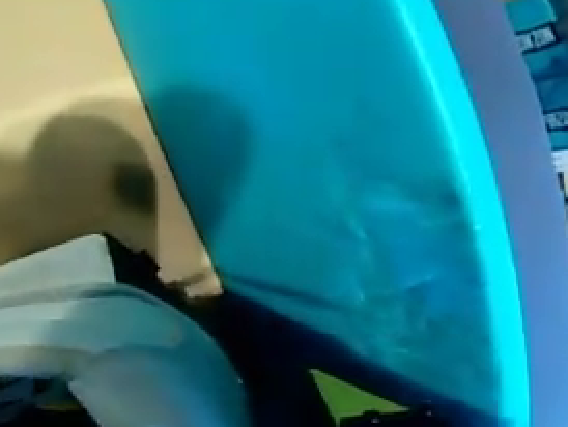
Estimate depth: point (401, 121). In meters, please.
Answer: 0.068 meters
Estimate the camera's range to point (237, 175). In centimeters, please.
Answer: 12.8 centimeters
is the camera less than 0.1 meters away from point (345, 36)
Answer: Yes
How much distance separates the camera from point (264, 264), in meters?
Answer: 0.139 meters
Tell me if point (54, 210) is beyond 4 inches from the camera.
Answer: Yes
